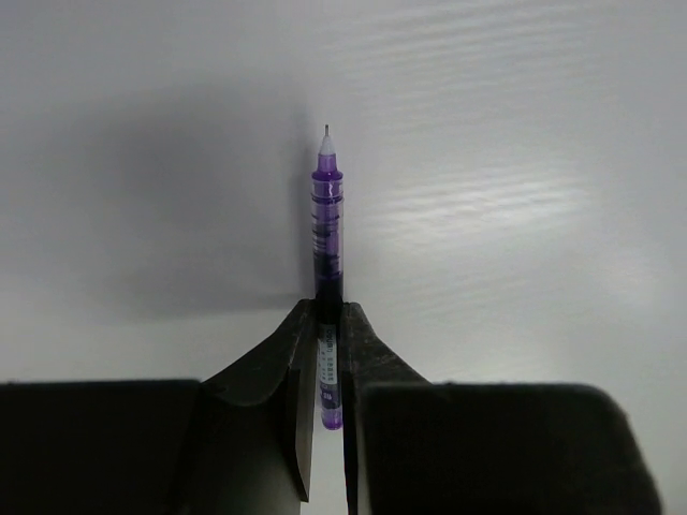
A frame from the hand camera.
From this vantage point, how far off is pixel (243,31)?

4.5 inches

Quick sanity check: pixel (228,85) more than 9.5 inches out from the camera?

No

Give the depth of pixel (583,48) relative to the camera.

4.9 inches

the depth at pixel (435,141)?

5.2 inches

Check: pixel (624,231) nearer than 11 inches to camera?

Yes

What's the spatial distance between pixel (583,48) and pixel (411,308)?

4.0 inches

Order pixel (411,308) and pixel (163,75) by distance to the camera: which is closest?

Pixel (163,75)

